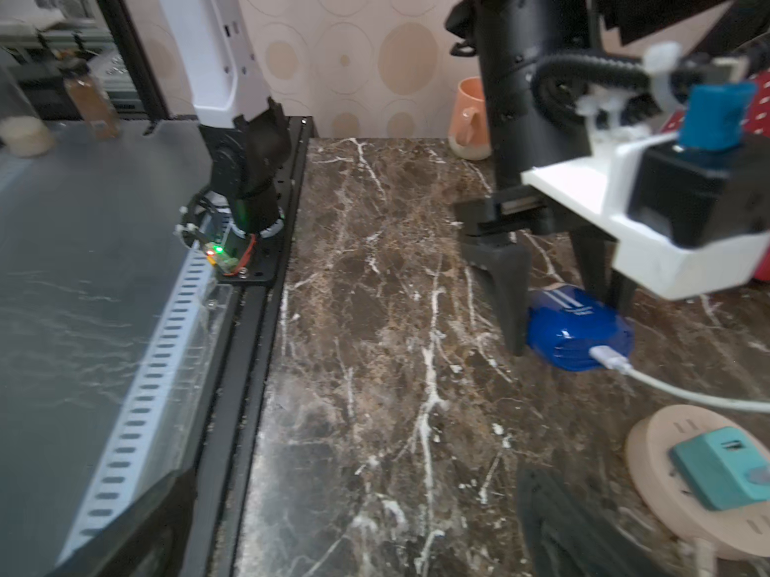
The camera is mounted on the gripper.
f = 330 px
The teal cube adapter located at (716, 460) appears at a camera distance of 0.223m.
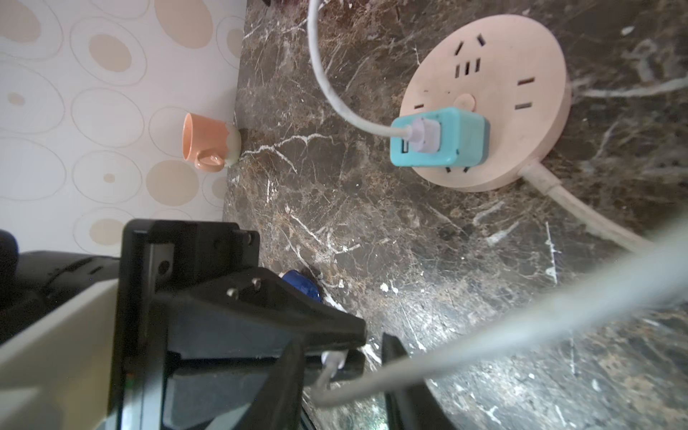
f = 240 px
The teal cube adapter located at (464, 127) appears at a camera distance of 0.116m.
